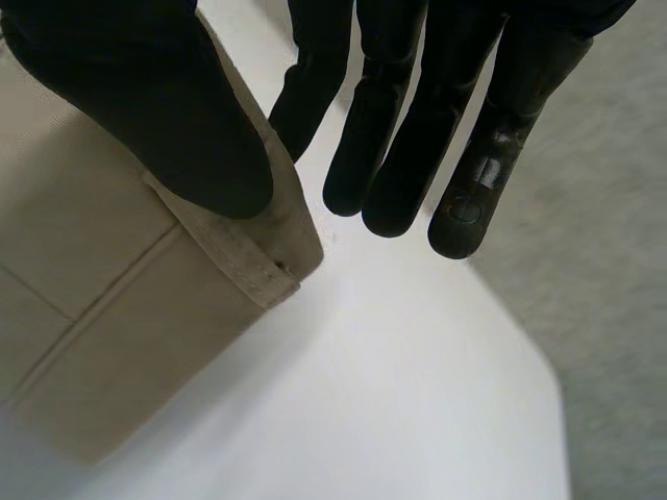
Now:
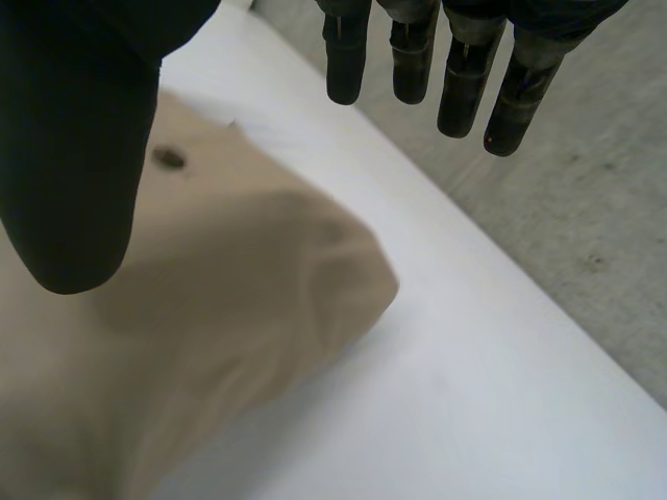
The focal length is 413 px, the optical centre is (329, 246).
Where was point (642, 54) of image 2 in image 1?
out of view
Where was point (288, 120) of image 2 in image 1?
out of view
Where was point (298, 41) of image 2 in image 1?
out of view
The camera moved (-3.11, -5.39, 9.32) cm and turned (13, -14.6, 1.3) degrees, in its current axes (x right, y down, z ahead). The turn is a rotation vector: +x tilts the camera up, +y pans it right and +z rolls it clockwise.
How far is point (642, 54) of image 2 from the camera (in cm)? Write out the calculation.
Same point in image 1: out of view, so can't triangulate
Depth ≈ 47.2 cm
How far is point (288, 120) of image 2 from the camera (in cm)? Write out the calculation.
Same point in image 1: out of view, so can't triangulate
Depth ≈ 53.9 cm
